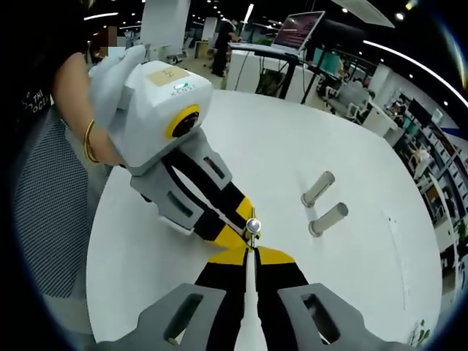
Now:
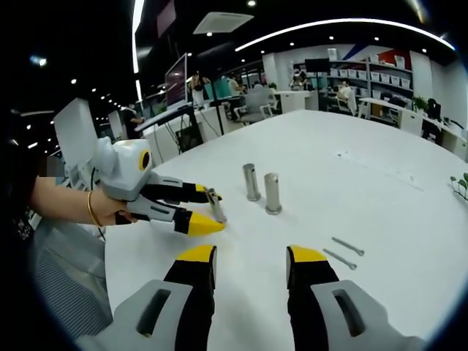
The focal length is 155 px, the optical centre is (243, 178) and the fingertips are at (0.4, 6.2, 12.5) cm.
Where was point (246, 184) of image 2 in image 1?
[313, 187]
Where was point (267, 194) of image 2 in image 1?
[324, 217]
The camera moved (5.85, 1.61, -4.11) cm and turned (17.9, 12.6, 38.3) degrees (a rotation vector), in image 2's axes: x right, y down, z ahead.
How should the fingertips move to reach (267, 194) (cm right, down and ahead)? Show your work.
Same point in image 1: (324, 217)
Lens distortion: too large to triangulate
Estimated depth ≈ 22.2 cm
Right of the camera = (x - centre x) × depth / focal length = (267 - 243) × 22.2 / 155 = 3.4 cm
Down from the camera = (y - centre y) × depth / focal length = (194 - 178) × 22.2 / 155 = 2.3 cm
From the fingertips = (right, down, depth) - fingertips = (3.4, 2.3, 22.2) - (0.4, 6.2, 12.5) = (3.0, -3.9, 9.7) cm
Would closing now pinch that exact spot? no
